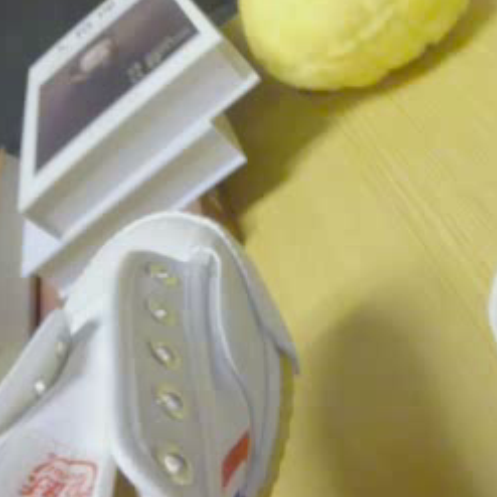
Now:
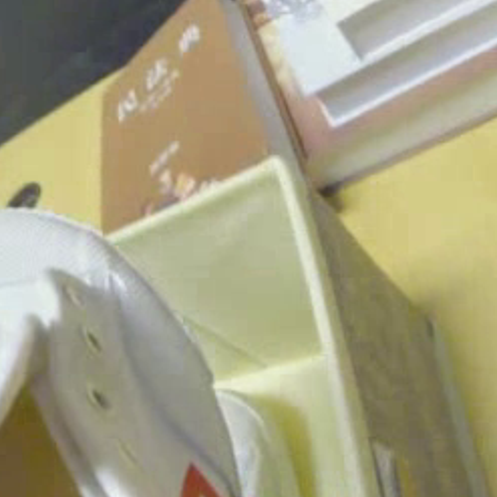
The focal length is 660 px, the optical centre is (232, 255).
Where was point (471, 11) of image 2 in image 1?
[153, 173]
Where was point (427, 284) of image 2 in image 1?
hidden
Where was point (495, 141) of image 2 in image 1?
hidden
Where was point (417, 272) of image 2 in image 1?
hidden
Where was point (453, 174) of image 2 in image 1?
hidden
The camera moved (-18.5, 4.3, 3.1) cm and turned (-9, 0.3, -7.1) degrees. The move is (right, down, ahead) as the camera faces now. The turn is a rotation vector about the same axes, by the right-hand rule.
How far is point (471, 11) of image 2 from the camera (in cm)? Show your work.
In image 1: (153, 173)
Lens distortion: too large to triangulate
Estimated depth ≈ 34.9 cm
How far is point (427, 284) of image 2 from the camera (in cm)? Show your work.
In image 1: hidden, so can't triangulate
Estimated depth ≈ 36.4 cm
